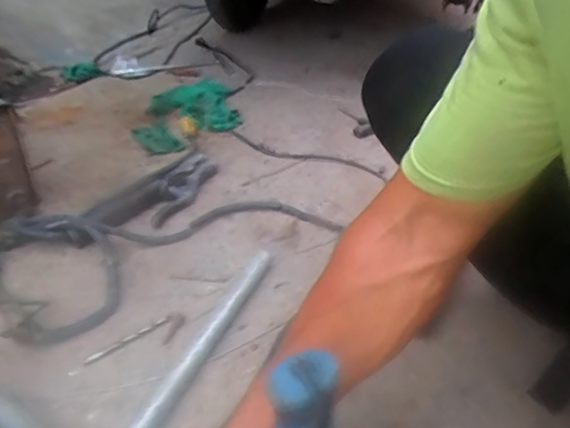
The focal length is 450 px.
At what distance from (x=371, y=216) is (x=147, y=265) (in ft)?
1.393

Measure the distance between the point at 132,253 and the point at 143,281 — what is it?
5.7 cm

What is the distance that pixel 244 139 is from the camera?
3.205 feet

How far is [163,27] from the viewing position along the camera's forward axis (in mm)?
1458

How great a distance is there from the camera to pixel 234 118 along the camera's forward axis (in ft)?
3.353

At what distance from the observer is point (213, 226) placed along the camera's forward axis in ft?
2.419

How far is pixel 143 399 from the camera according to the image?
0.513 meters

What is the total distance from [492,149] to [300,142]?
2.425ft

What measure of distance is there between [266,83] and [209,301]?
0.754 m

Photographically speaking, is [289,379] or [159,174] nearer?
[289,379]

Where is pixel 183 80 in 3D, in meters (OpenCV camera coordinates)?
(-0.265, -0.347, 1.179)

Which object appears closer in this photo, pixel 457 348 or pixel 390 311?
pixel 390 311

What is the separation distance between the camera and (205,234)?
72.6 centimetres

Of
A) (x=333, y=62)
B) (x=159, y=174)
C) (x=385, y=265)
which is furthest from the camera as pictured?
(x=333, y=62)

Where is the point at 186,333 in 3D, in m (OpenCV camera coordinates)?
(-0.125, 0.153, 0.577)

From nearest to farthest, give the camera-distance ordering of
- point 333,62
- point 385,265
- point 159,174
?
point 385,265, point 159,174, point 333,62

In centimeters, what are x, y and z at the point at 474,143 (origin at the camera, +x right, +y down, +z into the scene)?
(11.4, -4.3, 27.2)

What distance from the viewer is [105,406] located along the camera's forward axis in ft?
1.660

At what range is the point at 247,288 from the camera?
2.034 feet

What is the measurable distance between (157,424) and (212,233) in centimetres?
31.4

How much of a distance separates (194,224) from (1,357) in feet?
1.026

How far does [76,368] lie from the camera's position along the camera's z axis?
54.4cm

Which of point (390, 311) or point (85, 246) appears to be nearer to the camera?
point (390, 311)
